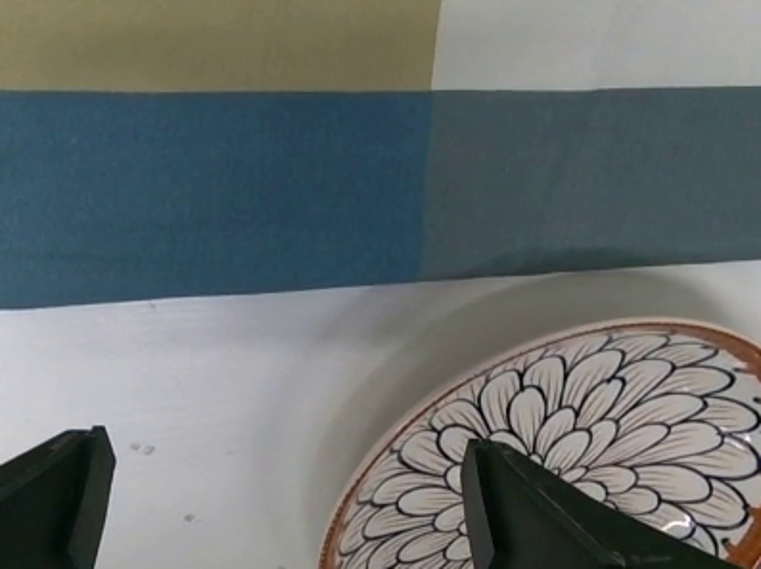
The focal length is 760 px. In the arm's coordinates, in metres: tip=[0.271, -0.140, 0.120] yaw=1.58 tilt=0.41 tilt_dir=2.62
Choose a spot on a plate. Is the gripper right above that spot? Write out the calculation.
Plate: pixel (671, 420)
Going straight down, the gripper lands at: (224, 255)
Offset right in the picture ≈ 0.181 m
Offset up in the picture ≈ -0.086 m
Picture right, in the arm's axes = (cos(yaw), sin(yaw)) = (cos(1.58), sin(1.58)) = (-0.009, 1.000)
Picture up, in the arm's axes = (-sin(yaw), cos(yaw)) = (-1.000, -0.009)
Move = offset right * picture right + offset up * picture up = 0.181 * (-0.009, 1.000) + (-0.086) * (-1.000, -0.009) = (0.084, 0.182) m
New position = tip + move = (0.271, -0.140) + (0.084, 0.182) = (0.355, 0.042) m
Distance to move = sqrt(0.084^2 + 0.182^2) = 0.200 m
Lined up (within 0.02 m)? 0.200 >= 0.02, so no
